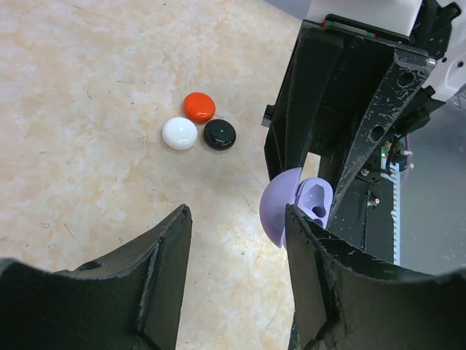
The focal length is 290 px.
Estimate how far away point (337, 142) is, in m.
0.203
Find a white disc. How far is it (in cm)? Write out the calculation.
Pixel: (178, 131)
Edge pixels: (163, 125), (195, 141)
Span in pixels = √((195 − 163)² + (141 − 125)²) = 36 px
Physical span ≈ 4.7 cm
Distance = focal length × physical span ÷ span in pixels = 290 × 4.7 ÷ 36 = 37.9 cm
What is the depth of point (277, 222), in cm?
15.9
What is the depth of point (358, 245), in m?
0.426
